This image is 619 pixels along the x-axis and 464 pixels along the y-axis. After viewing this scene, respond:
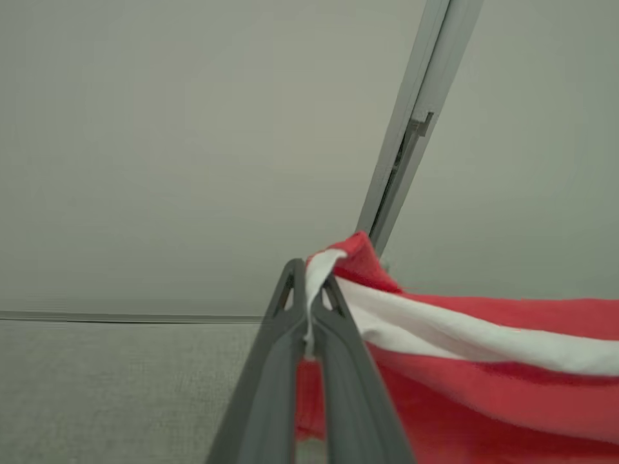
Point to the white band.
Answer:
[514, 350]

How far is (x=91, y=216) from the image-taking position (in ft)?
1.24

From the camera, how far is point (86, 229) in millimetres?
385

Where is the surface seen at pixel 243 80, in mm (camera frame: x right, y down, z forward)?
(-67, -154, 328)

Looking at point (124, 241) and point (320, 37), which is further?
point (124, 241)

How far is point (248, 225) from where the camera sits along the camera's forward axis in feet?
1.39

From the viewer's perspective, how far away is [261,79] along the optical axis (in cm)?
33.1

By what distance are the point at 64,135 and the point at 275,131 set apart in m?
0.22

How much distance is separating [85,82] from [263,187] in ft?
0.67

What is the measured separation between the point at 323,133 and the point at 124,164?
0.23 metres

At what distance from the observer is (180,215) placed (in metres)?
0.40

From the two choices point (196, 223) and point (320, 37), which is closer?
point (320, 37)

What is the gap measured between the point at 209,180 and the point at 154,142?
0.07 m

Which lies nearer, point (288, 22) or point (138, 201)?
point (288, 22)

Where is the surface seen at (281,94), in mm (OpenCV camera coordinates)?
(-30, -146, 343)

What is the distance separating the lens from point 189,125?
34.2 cm

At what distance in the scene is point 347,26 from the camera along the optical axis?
1.040ft

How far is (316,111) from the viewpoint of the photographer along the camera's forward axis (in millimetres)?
360
